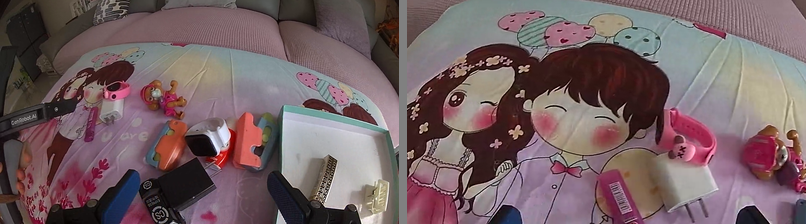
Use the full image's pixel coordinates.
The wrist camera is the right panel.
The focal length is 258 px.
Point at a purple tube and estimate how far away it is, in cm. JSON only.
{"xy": [629, 219], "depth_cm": 18.0}
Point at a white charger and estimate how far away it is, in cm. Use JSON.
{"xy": [685, 181], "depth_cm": 18.5}
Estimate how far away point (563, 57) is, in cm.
26.9
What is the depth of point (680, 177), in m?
0.186
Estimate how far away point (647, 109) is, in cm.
24.3
